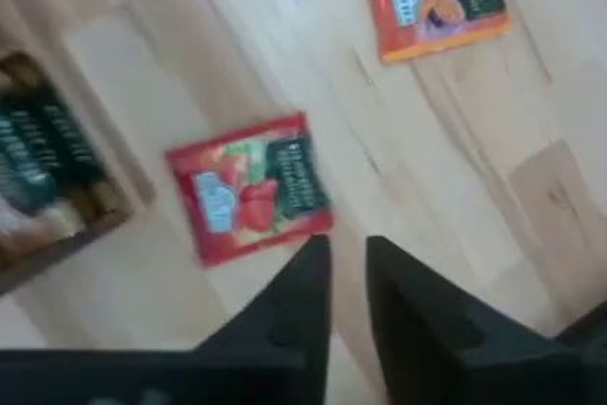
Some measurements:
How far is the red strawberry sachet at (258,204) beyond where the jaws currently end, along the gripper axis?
134 millimeters
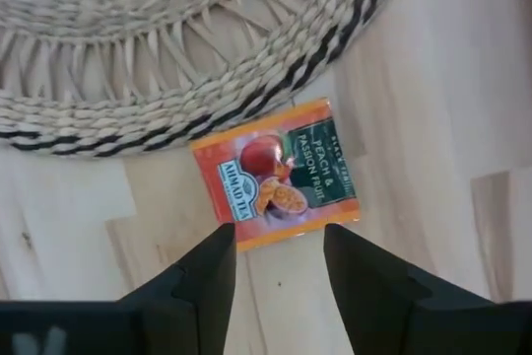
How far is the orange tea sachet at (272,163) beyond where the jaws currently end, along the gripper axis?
69 millimeters
